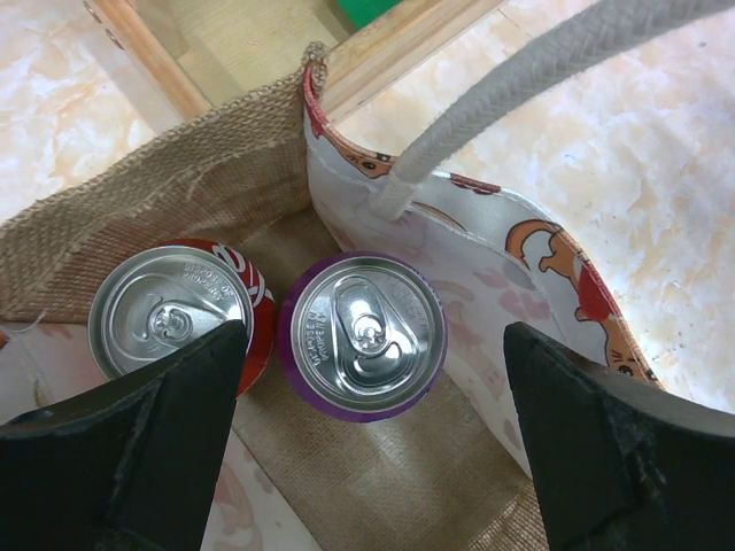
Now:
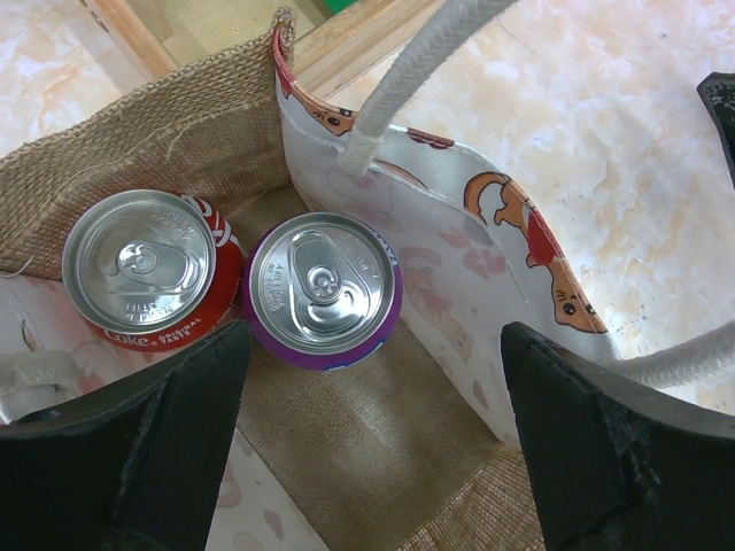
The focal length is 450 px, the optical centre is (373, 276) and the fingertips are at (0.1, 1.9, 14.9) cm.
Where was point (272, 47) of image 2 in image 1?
[303, 87]
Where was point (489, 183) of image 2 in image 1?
[537, 230]
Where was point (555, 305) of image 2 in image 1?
[608, 365]
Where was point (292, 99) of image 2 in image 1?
[323, 140]
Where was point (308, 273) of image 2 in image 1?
[353, 322]
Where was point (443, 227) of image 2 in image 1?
[480, 267]
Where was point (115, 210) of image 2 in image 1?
[142, 267]
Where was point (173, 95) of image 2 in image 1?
[196, 140]
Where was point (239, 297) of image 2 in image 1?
[275, 349]
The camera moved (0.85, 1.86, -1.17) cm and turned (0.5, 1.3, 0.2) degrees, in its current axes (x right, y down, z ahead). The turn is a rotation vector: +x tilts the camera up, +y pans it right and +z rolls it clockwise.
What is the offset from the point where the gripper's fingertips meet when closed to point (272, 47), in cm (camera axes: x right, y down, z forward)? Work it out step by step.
Match in image 1: (303, 87)
Lens distortion: small
With the camera's turn undone = (303, 87) rotated by (-0.5, -1.3, -0.2) degrees = (292, 91)
Parallax in y = 91 - 47 = 44 px
Pixels from centre = 91 - 276 = -185 px
Depth = (focal length * move down - pixels from centre * move ahead) / parallax = (450 * 1.86 - (-185) * (-1.17)) / 44 = (837 - 216.45) / 44 = 620.55 / 44 = 14.1 cm
Right of the camera = (x - centre x) * depth / focal length = (272 - 373) * 14.1 / 450 = -3.2 cm
Down from the camera = (y - centre y) * depth / focal length = (47 - 276) * 14.1 / 450 = -7.2 cm
Offset = (right, down, depth) - fingertips = (-3.2, -7.2, 14.1) - (0.1, 1.9, 14.9) = (-3.3, -9.1, -0.8) cm
Between the fingers? no
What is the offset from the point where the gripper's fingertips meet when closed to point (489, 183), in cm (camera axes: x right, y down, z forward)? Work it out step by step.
Match in image 1: (537, 230)
Lens distortion: small
With the camera's turn undone = (537, 230) rotated by (-0.5, -1.3, -0.2) degrees = (525, 234)
Parallax in y = 234 - 183 = 51 px
Pixels from centre = 234 - 276 = -42 px
Depth = (focal length * move down - pixels from centre * move ahead) / parallax = (450 * 1.86 - (-42) * (-1.17)) / 51 = (837 - 49.14) / 51 = 787.86 / 51 = 15.4 cm
Right of the camera = (x - centre x) * depth / focal length = (489 - 373) * 15.4 / 450 = 4.0 cm
Down from the camera = (y - centre y) * depth / focal length = (183 - 276) * 15.4 / 450 = -3.2 cm
Offset = (right, down, depth) - fingertips = (4.0, -3.2, 15.4) - (0.1, 1.9, 14.9) = (3.9, -5.1, 0.5) cm
Between the fingers? no
